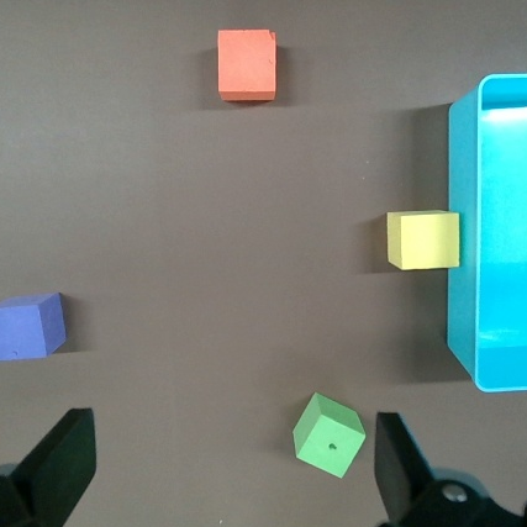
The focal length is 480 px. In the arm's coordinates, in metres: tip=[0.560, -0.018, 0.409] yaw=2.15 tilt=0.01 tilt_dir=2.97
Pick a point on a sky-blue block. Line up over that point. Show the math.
Sky-blue block: at (25, 326)
Where the gripper would land: (255, 262)
Error right in the image ≈ -0.254 m
Error up in the image ≈ -0.061 m
Image right, in the arm's axes = (cos(yaw), sin(yaw)) = (cos(2.15), sin(2.15)) = (-0.547, 0.837)
Image up, in the arm's axes = (-sin(yaw), cos(yaw)) = (-0.837, -0.547)
Move = error right × image right + error up × image up = -0.254 × (-0.547, 0.837) + (-0.061) × (-0.837, -0.547) = (0.190, -0.179) m
New position = tip + move = (0.560, -0.018) + (0.190, -0.179) = (0.750, -0.197) m
Length of the move = √(0.190² + (-0.179)²) = 0.261 m
Lined up to begin with (within 0.02 m)? 0.261 ≥ 0.02, so no
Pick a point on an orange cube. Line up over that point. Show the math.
Orange cube: at (247, 52)
Where the gripper would land: (255, 262)
Error right in the image ≈ -0.004 m
Error up in the image ≈ 0.225 m
Image right, in the arm's axes = (cos(yaw), sin(yaw)) = (cos(2.15), sin(2.15)) = (-0.547, 0.837)
Image up, in the arm's axes = (-sin(yaw), cos(yaw)) = (-0.837, -0.547)
Move = error right × image right + error up × image up = -0.004 × (-0.547, 0.837) + 0.225 × (-0.837, -0.547) = (-0.186, -0.126) m
New position = tip + move = (0.560, -0.018) + (-0.186, -0.126) = (0.374, -0.144) m
Length of the move = √((-0.186)² + (-0.126)²) = 0.225 m
Lined up to begin with (within 0.02 m)? 0.225 ≥ 0.02, so no
